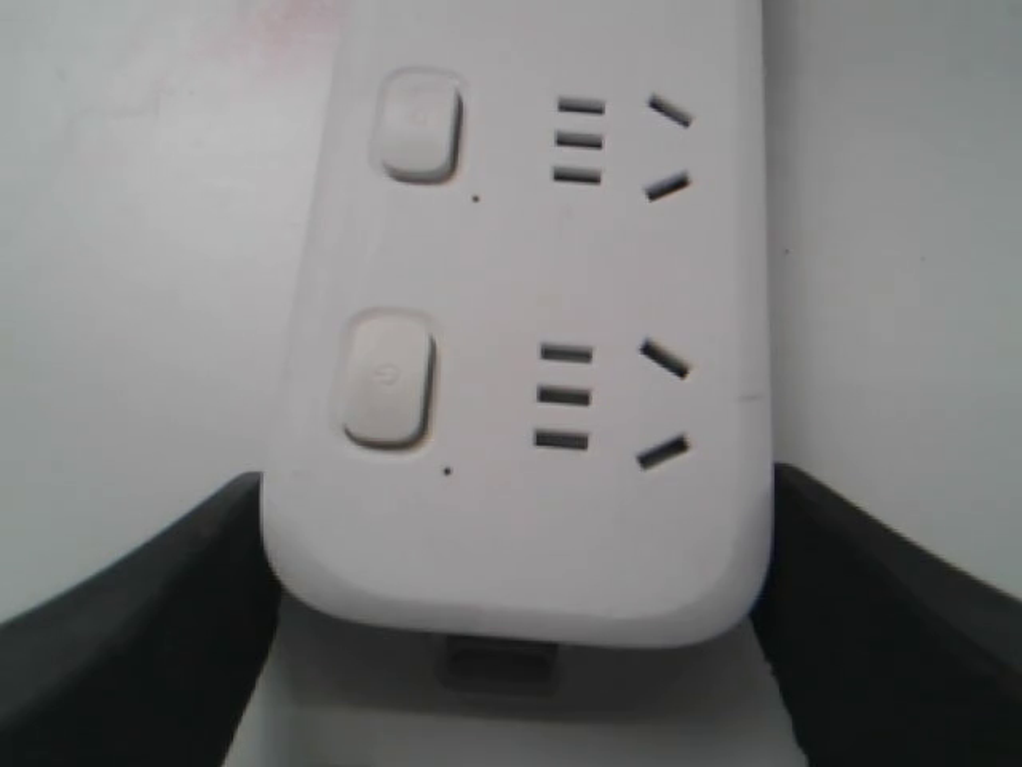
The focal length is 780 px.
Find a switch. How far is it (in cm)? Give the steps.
Position in the image: (420, 111)
Edge pixels: (379, 123), (459, 130)
Apparent size = √((459 − 379)² + (130 − 123)²) = 80 px
Real size ≈ 1.1 cm
Depth = focal length × real size ÷ apparent size = 780 × 1.1 ÷ 80 = 10.7 cm
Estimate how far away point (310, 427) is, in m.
0.099
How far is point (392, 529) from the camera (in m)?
0.095
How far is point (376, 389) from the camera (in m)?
0.100
